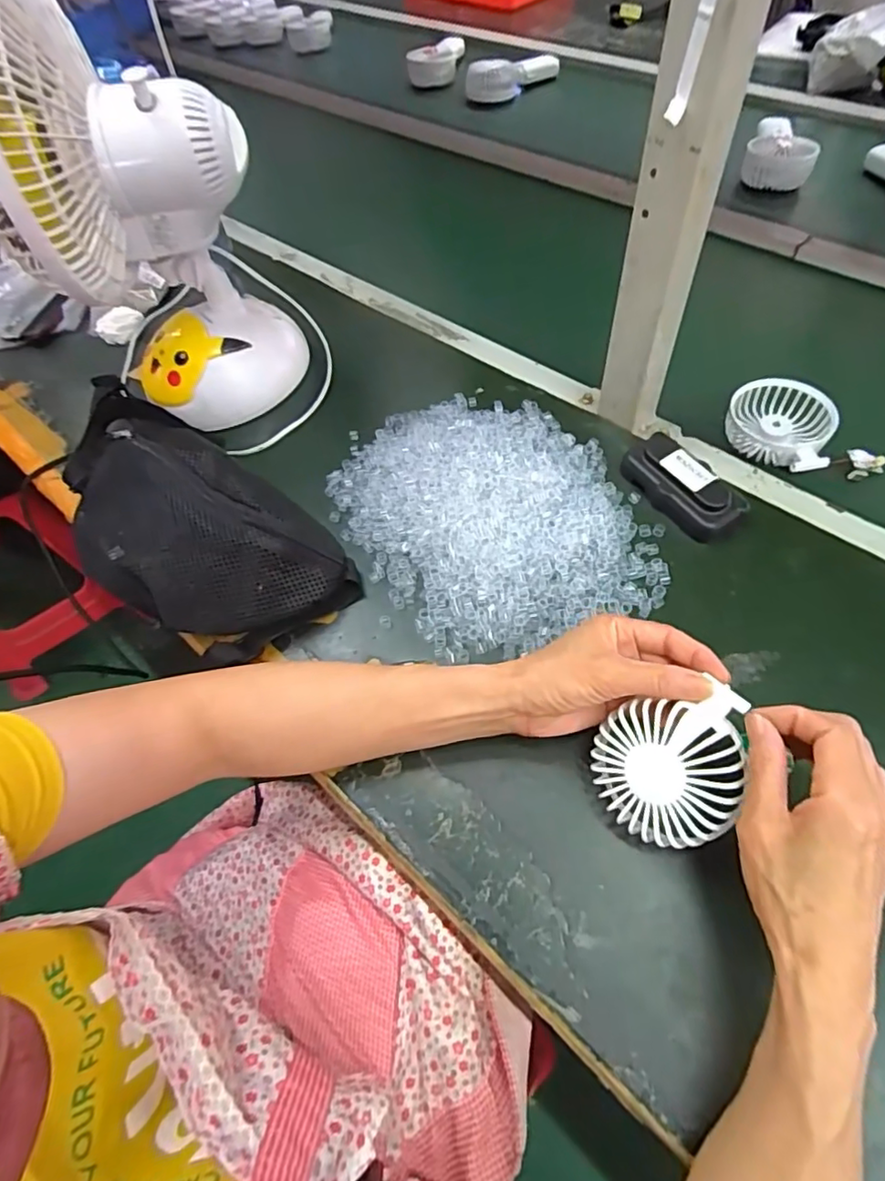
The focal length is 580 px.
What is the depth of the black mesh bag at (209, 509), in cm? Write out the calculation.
Endpoints: (93, 386), (362, 595)
Real size ≈ 29.1 cm
Apparent size = √((362 - 93)² + (595 - 386)²) = 341 px
Depth = focal length · real size / apparent size = 580 · 29.1 / 341 = 49.5 cm
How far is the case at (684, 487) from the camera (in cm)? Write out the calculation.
Endpoints: (635, 446), (730, 532)
Real size ≈ 10.8 cm
Apparent size = √((730 - 635)² + (532 - 446)²) = 128 px
Depth = focal length · real size / apparent size = 580 · 10.8 / 128 = 48.9 cm
